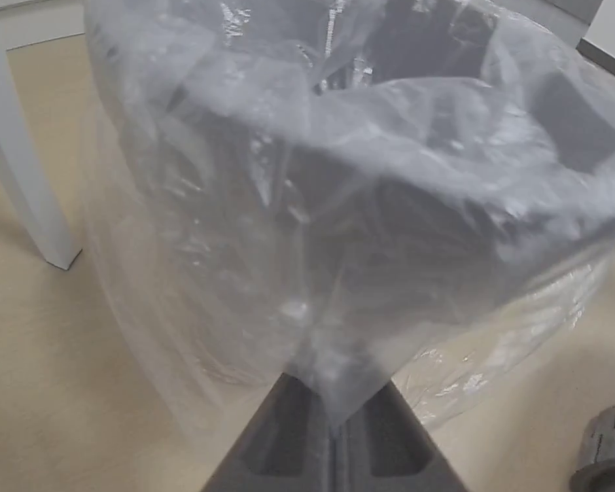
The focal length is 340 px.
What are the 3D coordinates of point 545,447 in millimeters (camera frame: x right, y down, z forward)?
(199, 187, 240)

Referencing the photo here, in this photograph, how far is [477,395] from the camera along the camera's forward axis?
266 mm

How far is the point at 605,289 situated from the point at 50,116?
78.2 cm

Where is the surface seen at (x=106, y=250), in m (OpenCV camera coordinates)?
(-0.182, 0.010, 0.287)

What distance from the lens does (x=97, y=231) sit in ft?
0.97

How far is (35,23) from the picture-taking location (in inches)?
17.27

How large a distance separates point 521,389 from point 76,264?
412mm

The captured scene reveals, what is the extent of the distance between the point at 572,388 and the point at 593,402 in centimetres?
3.2

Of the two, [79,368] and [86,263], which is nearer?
[79,368]

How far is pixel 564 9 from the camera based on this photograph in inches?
143.59

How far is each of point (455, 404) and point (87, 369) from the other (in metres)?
0.28

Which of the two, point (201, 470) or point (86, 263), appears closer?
point (201, 470)

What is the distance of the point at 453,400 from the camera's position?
263 millimetres

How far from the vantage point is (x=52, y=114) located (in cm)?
37.5

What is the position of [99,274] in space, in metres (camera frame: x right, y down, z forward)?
(-0.181, 0.031, 0.275)

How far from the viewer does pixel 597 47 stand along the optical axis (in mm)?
1335

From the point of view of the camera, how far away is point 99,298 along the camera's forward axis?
0.26m

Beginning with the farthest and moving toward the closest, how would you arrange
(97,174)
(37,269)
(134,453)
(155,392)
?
(97,174)
(37,269)
(155,392)
(134,453)

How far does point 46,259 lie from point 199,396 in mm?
178

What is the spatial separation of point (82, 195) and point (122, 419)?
0.22 meters

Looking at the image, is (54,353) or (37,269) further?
(37,269)

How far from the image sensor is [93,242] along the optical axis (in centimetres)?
29.0

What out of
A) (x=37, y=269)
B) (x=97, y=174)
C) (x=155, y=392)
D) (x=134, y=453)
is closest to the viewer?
(x=134, y=453)
